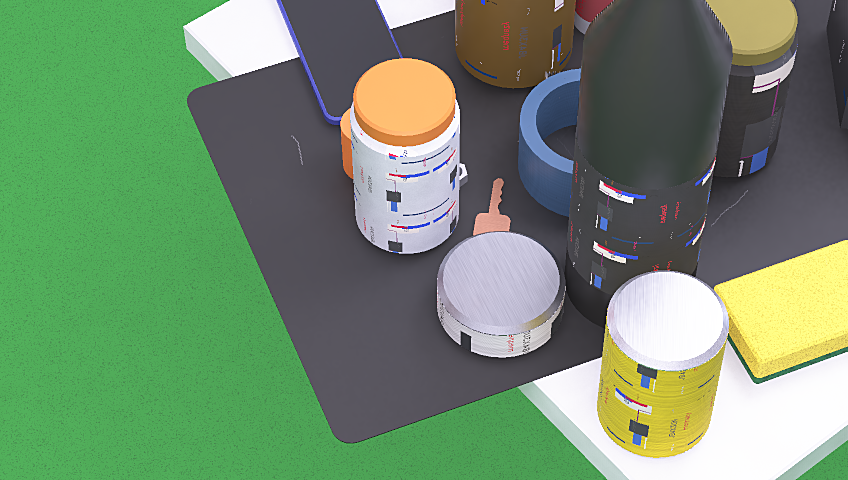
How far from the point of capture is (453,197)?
1.37 m

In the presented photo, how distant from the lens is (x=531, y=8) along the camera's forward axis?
1408 mm

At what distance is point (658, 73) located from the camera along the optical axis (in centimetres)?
115.6

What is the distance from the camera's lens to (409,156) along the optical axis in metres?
1.30

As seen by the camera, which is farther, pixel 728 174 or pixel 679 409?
pixel 728 174

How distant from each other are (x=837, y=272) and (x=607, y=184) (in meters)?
0.20

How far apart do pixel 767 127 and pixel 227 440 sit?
0.83 metres

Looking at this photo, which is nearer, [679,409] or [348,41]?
[679,409]

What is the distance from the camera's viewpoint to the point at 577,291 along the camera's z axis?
4.420ft

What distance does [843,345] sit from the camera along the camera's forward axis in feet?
4.36

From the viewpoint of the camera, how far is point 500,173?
1434 millimetres

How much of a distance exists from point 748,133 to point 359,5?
12.60 inches

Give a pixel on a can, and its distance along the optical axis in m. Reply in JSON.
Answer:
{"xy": [661, 363], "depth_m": 1.208}

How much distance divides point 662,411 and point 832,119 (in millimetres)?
326

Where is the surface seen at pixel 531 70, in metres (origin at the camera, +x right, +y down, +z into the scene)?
(0.078, -0.122, 1.461)

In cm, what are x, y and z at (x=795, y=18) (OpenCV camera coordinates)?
(24.6, -14.7, 134.2)

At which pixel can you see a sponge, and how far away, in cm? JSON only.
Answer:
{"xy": [789, 313], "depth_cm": 132.6}

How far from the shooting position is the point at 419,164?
130.9 cm

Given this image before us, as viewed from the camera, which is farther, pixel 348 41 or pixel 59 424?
pixel 59 424
